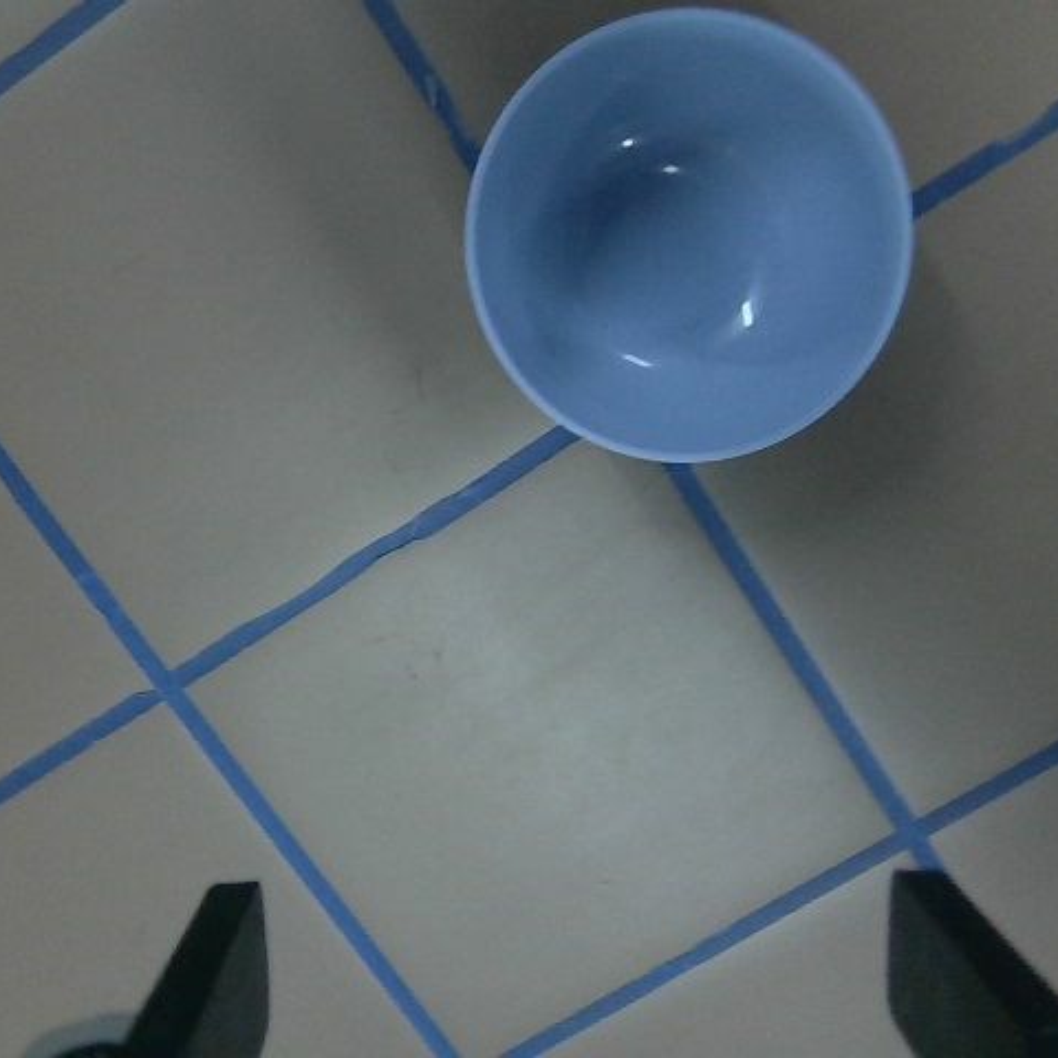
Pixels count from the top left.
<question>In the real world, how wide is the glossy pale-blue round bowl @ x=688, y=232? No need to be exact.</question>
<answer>Probably around 16 centimeters.</answer>
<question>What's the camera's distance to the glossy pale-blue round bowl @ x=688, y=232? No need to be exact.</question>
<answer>The camera is 41 centimeters from the glossy pale-blue round bowl @ x=688, y=232.</answer>
